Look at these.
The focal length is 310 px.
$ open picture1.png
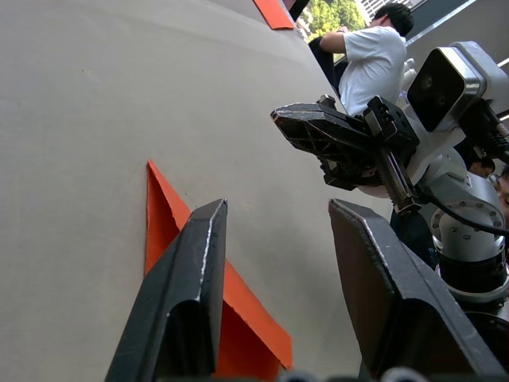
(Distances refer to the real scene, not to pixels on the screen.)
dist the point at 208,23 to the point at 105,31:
0.183m.
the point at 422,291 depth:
0.061m.
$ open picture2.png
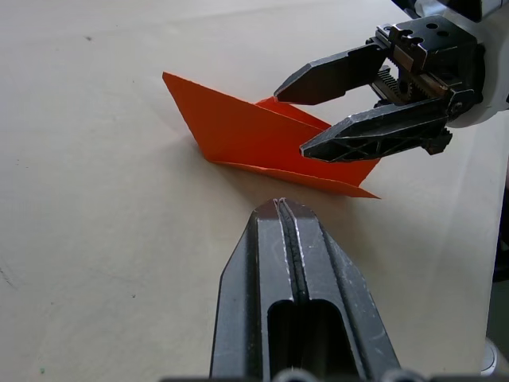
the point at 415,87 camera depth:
0.176m.
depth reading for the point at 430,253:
0.241m.
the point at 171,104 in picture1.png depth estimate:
0.264m.
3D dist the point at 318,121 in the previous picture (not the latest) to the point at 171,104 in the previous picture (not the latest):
0.137m.
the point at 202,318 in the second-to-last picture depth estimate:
0.061m.
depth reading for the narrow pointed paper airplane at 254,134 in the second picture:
0.187m.
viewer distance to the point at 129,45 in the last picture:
0.226m.
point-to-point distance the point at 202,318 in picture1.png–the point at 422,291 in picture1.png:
0.043m.
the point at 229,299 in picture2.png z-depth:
0.062m.
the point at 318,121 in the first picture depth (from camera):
0.185m.
